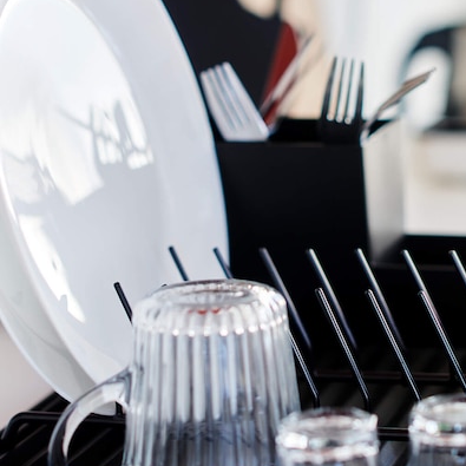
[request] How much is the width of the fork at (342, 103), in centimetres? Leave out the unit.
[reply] 2.3
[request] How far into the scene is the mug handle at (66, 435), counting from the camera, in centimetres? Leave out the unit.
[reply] 76.1
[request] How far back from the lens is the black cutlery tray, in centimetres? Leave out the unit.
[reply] 99.4
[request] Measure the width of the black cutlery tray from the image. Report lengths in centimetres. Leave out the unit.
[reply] 10.0
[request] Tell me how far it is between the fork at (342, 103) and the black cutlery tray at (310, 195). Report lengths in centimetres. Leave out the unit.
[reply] 6.0
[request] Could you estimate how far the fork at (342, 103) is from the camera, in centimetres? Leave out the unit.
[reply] 101.5
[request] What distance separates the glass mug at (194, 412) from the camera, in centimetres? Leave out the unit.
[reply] 76.9
